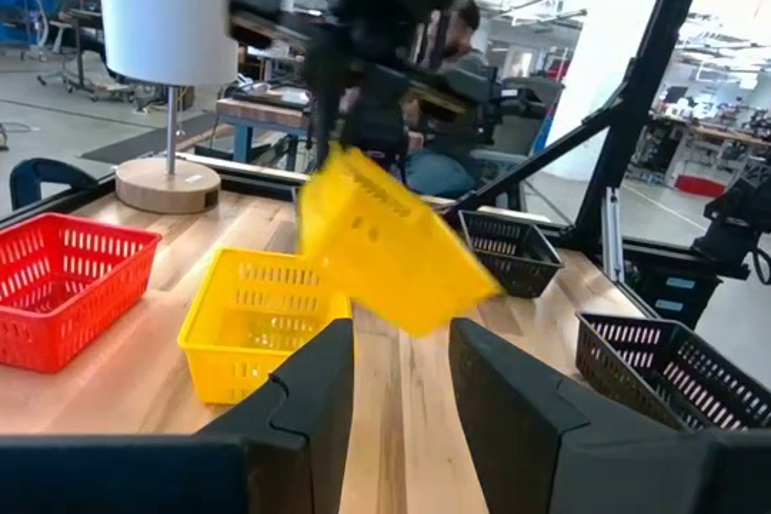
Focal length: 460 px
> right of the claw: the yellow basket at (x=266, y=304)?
No.
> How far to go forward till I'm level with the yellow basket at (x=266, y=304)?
28.3 centimetres.
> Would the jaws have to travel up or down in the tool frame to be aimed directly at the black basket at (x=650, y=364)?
Down.
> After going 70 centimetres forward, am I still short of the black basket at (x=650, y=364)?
No.
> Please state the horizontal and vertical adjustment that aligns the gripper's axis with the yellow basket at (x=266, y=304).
Left 10.1 centimetres / down 12.4 centimetres.
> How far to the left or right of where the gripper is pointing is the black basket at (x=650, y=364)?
Right 26.6 centimetres.
